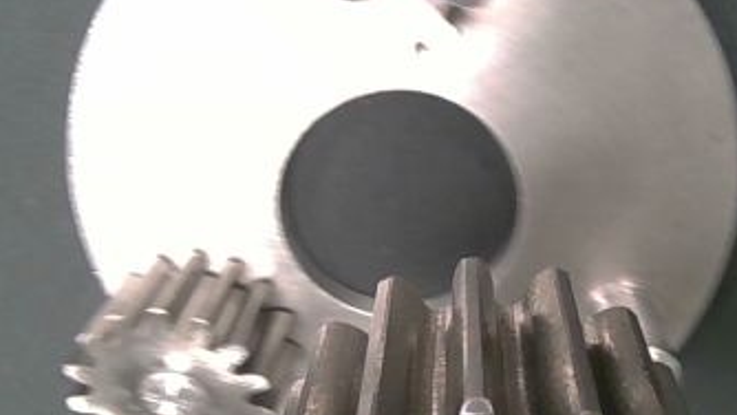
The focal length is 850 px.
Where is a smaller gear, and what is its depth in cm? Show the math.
Location: (186, 352)
Opposite edges: (90, 326), (269, 394)
Apparent size = √((269 − 90)² + (394 − 326)²) = 191 px
True size ≈ 3.7 cm
Depth = focal length × true size ÷ apparent size = 850 × 3.7 ÷ 191 = 16.5 cm
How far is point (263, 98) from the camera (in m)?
0.167
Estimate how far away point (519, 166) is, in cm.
17.0
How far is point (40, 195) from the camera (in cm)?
18.5
